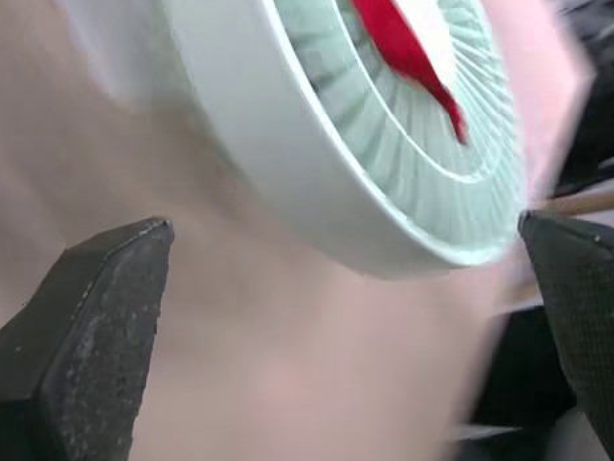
> Please tell me the depth of the spot at (259, 417) as seen from the camera. Answer in a sentence.
The spot at (259, 417) appears at a camera distance of 15.5 cm.
> Between the spot at (213, 65) and the spot at (347, 73), which is nearer the lens? Answer in a sentence.
Comparing how far the spot at (347, 73) and the spot at (213, 65) are from the camera, the nearer is the spot at (213, 65).
> I want to know how far the spot at (35, 180) is from the camera. Answer in a sentence.
In camera coordinates, the spot at (35, 180) has a depth of 12.2 cm.
